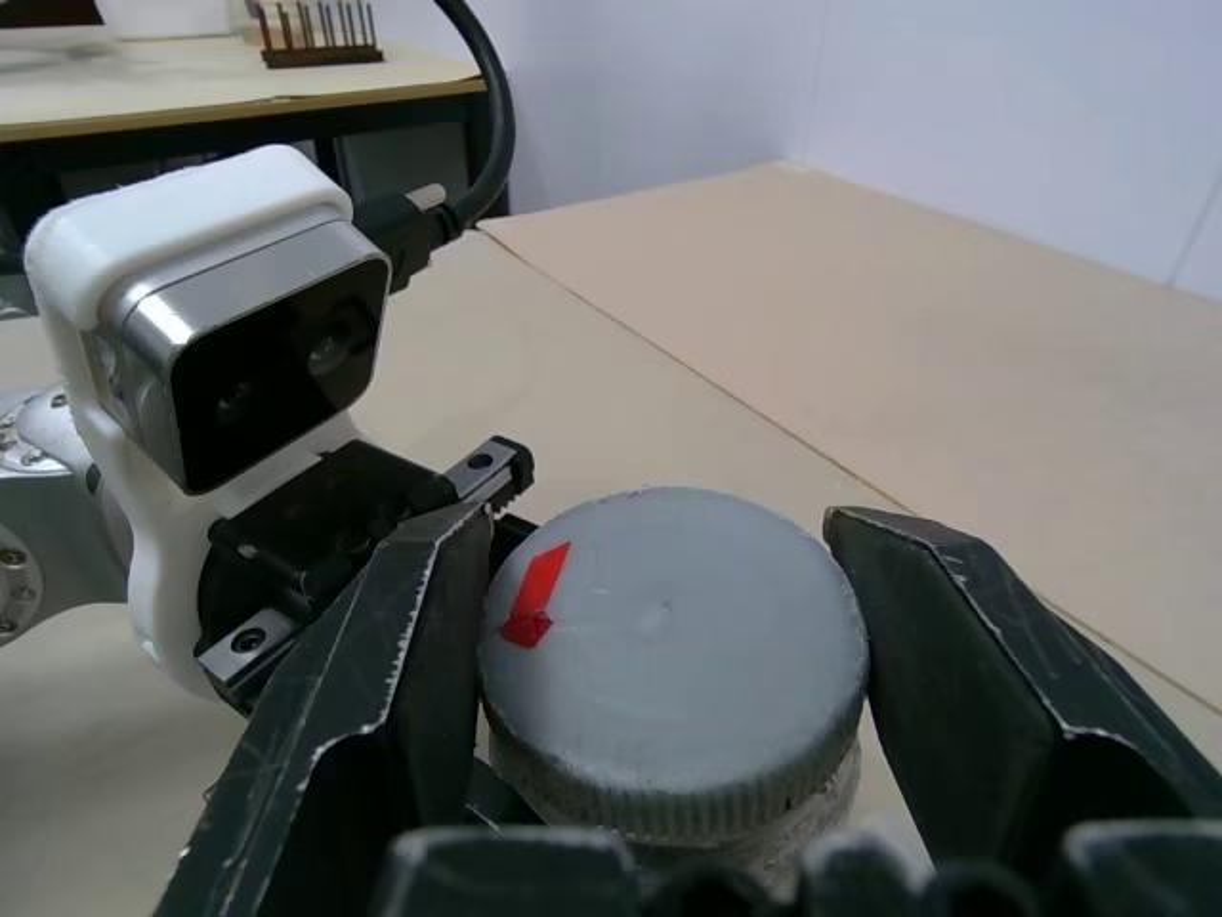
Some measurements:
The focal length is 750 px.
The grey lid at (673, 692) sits 8.2 centimetres from the camera.
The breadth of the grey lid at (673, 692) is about 4.4 centimetres.
